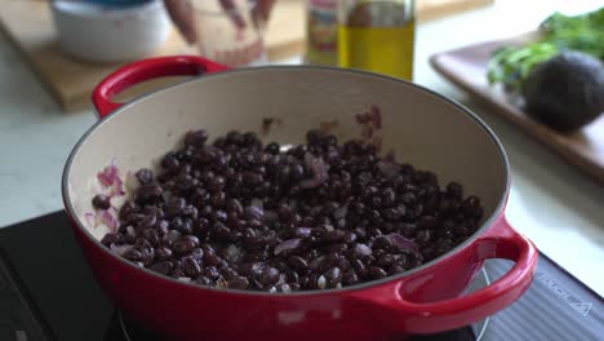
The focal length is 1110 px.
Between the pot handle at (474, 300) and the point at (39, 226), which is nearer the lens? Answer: The pot handle at (474, 300) sits closer.
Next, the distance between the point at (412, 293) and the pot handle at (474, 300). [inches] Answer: Somewhere around 1.4 in.
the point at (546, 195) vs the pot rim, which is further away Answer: Probably the point at (546, 195).
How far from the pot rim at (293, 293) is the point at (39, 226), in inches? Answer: roughly 11.1 in
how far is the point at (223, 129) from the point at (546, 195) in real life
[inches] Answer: Around 10.1 in, point to point.
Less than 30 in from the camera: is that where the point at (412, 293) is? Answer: yes
